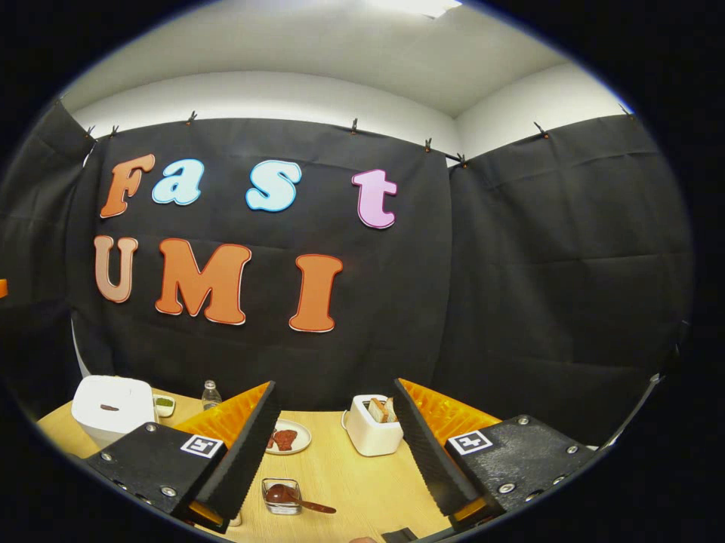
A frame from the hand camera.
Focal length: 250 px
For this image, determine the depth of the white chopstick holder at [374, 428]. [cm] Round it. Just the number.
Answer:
50
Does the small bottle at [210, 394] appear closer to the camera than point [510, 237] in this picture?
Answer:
yep
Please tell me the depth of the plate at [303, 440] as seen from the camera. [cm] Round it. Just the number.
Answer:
55
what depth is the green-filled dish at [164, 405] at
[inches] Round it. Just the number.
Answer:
20
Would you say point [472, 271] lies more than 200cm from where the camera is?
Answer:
nope
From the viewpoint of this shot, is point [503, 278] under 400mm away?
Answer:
nope
